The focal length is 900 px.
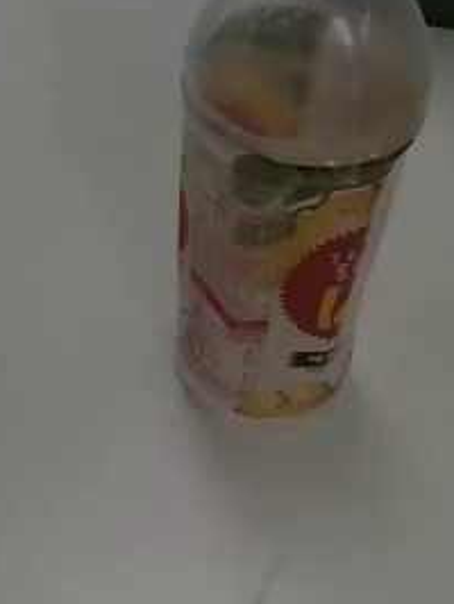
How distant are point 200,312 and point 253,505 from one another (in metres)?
0.073

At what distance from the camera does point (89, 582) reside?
0.292 metres

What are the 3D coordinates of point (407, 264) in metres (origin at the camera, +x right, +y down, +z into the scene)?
(0.078, -0.016, 0.396)

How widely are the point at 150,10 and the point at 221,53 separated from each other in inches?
11.30

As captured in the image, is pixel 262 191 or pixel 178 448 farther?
pixel 178 448

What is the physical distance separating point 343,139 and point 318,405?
0.143 meters

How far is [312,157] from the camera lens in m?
0.230

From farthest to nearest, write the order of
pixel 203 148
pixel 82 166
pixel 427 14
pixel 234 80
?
pixel 427 14, pixel 82 166, pixel 203 148, pixel 234 80

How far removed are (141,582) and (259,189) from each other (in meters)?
0.140

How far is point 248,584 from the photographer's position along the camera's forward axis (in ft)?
0.978

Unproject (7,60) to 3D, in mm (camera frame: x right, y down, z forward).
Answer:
(-112, -123, 456)

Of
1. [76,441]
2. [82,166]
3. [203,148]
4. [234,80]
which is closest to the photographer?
[234,80]

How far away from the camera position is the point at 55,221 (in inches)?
15.42

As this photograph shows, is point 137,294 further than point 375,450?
Yes

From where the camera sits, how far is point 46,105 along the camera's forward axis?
1.437ft

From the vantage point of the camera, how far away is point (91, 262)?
14.94 inches

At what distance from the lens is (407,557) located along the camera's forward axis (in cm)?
31.1

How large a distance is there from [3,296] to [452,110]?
24.6cm

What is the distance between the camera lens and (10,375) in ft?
1.114

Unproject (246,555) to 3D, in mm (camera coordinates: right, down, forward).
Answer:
(6, 87, 305)

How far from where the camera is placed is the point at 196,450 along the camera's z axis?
0.328 meters

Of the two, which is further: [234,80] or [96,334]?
[96,334]

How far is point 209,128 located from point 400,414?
158 millimetres
